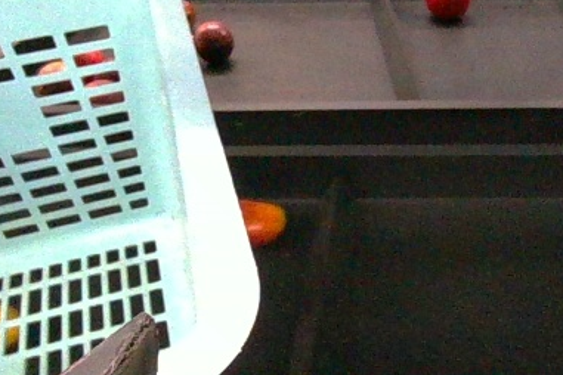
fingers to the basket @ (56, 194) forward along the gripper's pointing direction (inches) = 11
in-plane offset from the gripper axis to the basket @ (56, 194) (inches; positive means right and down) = -9, 5
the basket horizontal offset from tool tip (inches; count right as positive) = -9
